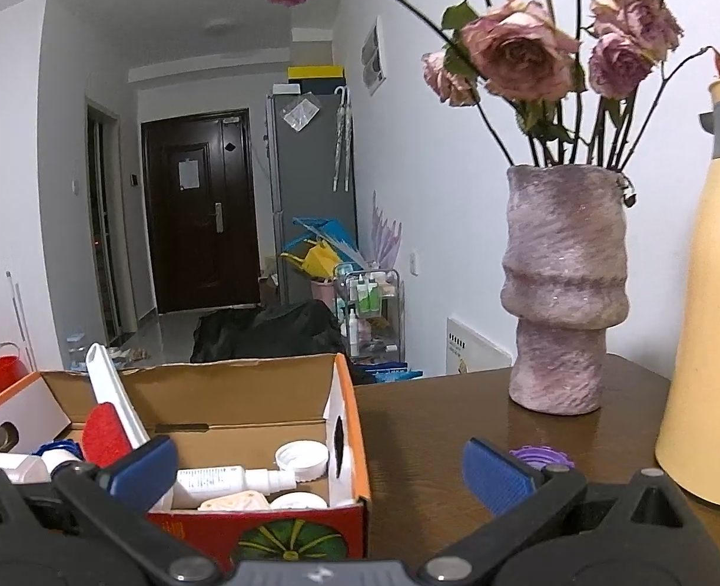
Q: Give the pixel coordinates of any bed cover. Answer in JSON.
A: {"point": null}
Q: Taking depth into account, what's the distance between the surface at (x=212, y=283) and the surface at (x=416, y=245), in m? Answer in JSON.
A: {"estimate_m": 3.271}
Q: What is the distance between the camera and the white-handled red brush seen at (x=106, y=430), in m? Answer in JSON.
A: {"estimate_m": 0.274}
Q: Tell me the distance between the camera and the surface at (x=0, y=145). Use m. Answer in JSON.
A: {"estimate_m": 1.910}
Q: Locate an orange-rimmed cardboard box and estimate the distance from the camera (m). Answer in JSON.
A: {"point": [350, 414], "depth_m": 0.270}
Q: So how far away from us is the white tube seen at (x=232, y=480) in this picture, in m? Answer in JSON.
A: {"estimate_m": 0.269}
